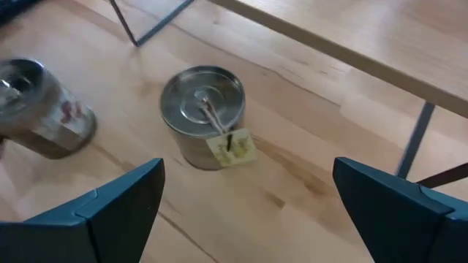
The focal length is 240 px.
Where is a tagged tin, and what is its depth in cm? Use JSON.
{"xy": [202, 116], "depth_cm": 20.3}
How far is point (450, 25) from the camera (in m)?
0.156
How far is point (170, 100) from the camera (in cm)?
21.2
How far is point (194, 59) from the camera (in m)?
0.344
